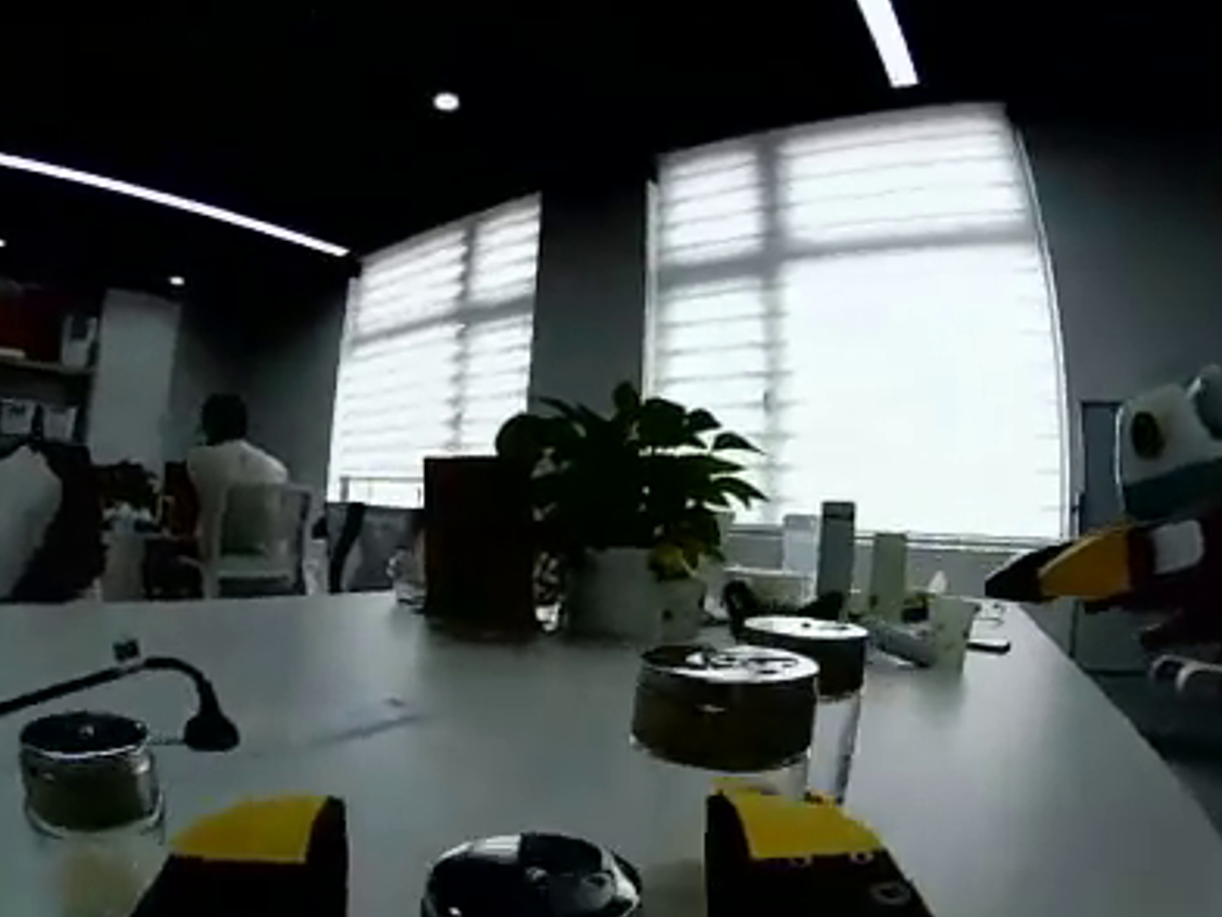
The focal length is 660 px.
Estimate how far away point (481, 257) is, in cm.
355.2
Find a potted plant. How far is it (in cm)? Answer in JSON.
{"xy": [631, 488], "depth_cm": 91.2}
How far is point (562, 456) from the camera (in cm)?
93.8
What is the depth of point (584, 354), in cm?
297.3
